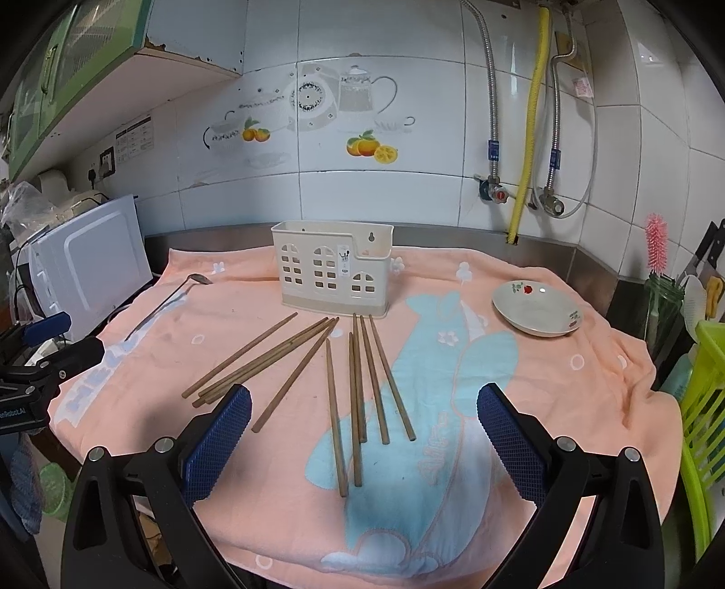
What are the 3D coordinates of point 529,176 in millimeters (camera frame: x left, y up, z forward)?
(-337, 264, 442)

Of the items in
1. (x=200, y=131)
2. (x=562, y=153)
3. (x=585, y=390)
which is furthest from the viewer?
(x=200, y=131)

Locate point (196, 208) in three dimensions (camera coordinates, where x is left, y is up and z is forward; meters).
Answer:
(0.405, 0.244, 0.566)

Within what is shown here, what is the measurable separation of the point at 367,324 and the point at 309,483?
0.895ft

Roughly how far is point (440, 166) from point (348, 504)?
0.557m

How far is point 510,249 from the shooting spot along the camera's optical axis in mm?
527

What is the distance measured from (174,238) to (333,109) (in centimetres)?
49.7

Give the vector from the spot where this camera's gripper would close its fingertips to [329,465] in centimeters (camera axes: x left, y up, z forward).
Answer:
(3.3, -11.9, 11.5)

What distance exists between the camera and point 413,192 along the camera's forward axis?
51.7 centimetres

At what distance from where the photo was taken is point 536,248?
0.516 metres

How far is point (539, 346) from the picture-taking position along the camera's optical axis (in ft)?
1.252

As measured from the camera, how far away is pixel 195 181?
528 millimetres

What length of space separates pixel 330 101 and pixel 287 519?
0.635 m

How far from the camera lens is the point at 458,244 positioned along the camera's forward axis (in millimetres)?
538

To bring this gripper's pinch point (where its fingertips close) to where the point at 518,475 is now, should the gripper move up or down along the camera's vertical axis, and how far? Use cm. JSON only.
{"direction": "down", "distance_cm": 1.8}

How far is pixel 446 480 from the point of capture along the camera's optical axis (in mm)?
224

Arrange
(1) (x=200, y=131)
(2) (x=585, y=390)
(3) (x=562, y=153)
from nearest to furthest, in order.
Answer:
1. (2) (x=585, y=390)
2. (3) (x=562, y=153)
3. (1) (x=200, y=131)

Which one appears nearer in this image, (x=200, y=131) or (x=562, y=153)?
(x=562, y=153)

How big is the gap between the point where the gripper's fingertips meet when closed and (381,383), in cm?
22.0

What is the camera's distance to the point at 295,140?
1.563 ft

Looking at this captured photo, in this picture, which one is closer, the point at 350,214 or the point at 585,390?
the point at 585,390

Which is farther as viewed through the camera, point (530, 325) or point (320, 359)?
point (530, 325)

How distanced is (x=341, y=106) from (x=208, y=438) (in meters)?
0.562

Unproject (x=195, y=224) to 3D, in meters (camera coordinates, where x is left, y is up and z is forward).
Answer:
(0.418, 0.211, 0.588)

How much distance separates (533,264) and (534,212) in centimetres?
11.6

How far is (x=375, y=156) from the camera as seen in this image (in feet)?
1.591

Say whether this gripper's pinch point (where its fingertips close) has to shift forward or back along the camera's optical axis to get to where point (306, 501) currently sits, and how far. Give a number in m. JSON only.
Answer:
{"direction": "forward", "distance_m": 0.079}
